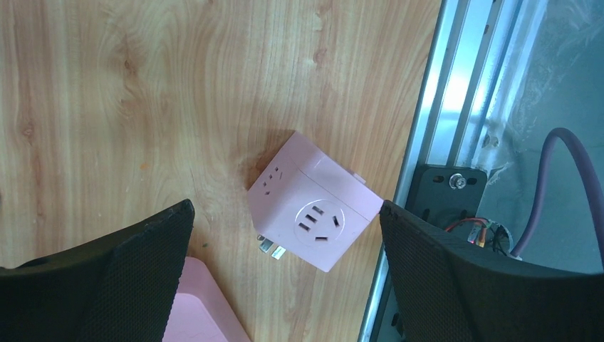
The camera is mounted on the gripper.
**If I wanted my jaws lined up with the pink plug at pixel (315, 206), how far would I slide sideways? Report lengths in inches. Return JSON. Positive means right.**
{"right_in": 0.6}

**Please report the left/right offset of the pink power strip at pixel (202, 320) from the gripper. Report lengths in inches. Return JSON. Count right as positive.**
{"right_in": -2.2}

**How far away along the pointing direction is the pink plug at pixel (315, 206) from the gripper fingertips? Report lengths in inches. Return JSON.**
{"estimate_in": 0.6}

